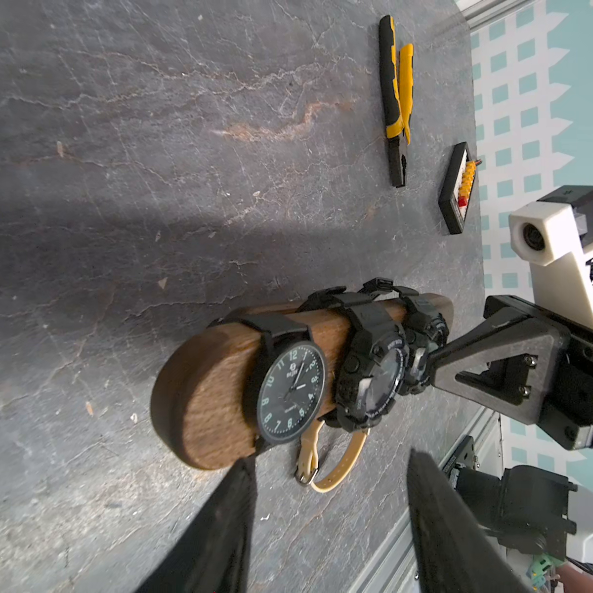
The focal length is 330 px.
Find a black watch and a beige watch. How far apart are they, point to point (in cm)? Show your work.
Black watch: at (284, 392), depth ≈ 13.2 cm
Beige watch: at (308, 460), depth ≈ 24.9 cm
Difference across the image ≈ 8.2 cm
Depth difference = 24.9 - 13.2 = 11.7 cm
Straight-line distance = sqrt(difference across the image^2 + depth difference^2) = sqrt(8.2^2 + 11.7^2) = 14.3 cm
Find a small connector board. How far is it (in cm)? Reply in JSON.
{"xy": [462, 167], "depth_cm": 54.2}
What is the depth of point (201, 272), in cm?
20.2
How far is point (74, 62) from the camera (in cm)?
15.6
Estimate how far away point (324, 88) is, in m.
0.299
